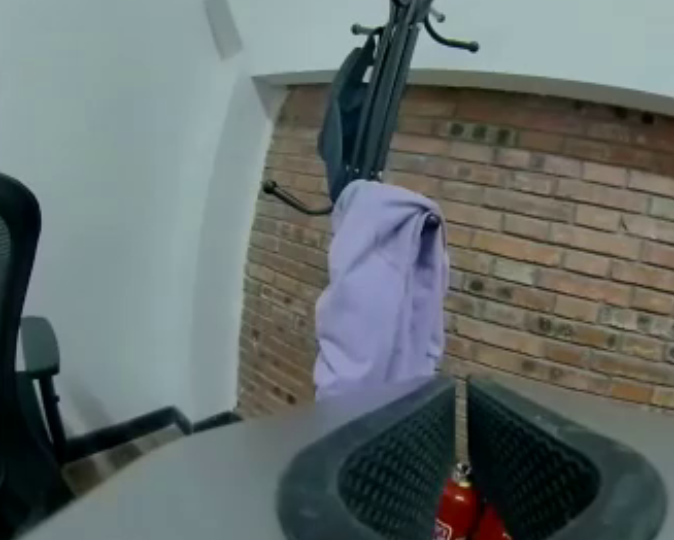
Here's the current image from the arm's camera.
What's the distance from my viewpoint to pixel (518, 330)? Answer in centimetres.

68.5 cm

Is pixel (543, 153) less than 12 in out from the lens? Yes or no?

no

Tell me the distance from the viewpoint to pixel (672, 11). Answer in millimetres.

269 mm

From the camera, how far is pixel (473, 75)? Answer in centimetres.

59.9 cm

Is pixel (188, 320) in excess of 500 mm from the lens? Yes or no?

yes

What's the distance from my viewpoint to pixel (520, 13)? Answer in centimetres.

49.3 cm

